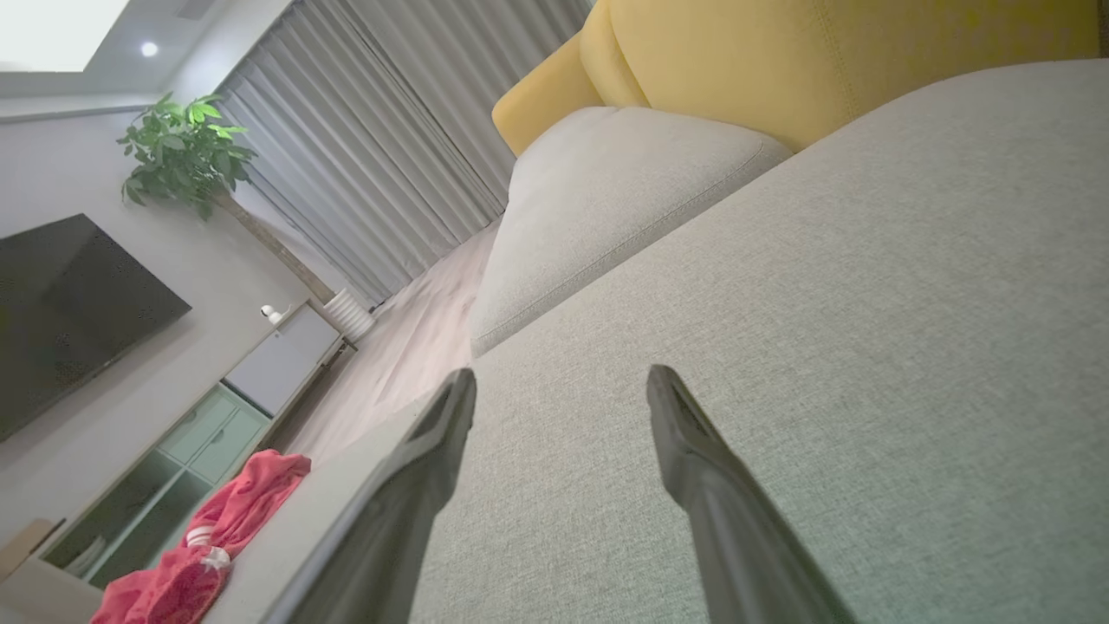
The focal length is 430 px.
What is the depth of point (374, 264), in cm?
399.5
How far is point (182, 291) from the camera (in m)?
2.577
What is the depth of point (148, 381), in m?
2.173
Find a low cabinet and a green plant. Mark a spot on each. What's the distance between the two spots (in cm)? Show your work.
Low cabinet: pixel (174, 451), depth: about 181.8 cm
Green plant: pixel (183, 156), depth: about 259.3 cm
Offset across the image: about 179.4 cm
Depth offset = 259.3 - 181.8 = 77.5 cm
Distance = sqrt(offset across the image^2 + depth offset^2) = sqrt(179.4^2 + 77.5^2) = 195.4 cm
